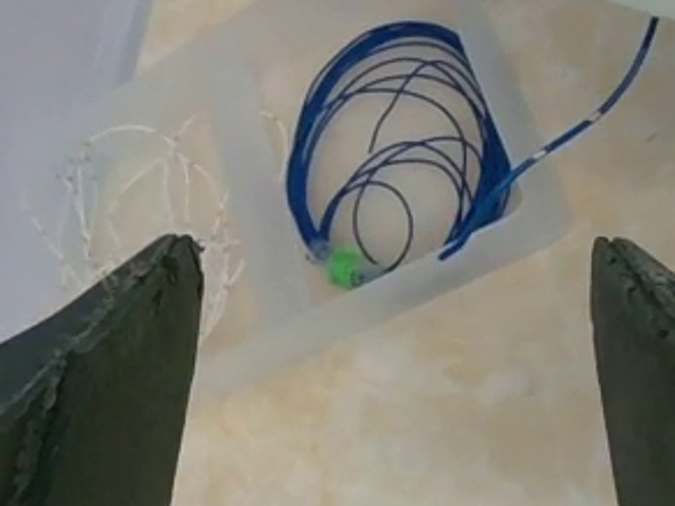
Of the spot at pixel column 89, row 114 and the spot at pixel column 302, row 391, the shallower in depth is the spot at pixel column 302, row 391.
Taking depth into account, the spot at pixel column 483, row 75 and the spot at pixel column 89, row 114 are 0.303 m apart.
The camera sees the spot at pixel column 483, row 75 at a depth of 0.455 m.
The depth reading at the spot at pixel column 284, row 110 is 0.567 m.
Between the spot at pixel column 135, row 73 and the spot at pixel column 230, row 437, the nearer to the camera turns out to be the spot at pixel column 230, row 437.
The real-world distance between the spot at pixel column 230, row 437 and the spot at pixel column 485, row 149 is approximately 0.208 m.
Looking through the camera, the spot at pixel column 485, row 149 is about 0.485 m away.
